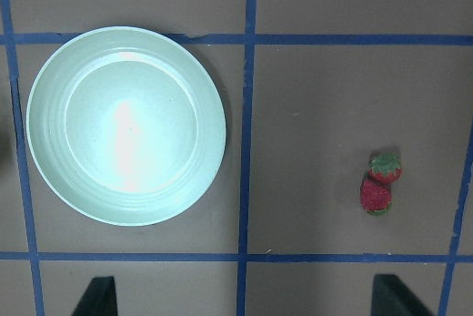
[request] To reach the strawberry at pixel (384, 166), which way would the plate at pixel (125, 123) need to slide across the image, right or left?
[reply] Right.
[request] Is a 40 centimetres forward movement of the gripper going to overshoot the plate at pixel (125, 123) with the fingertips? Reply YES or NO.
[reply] YES.
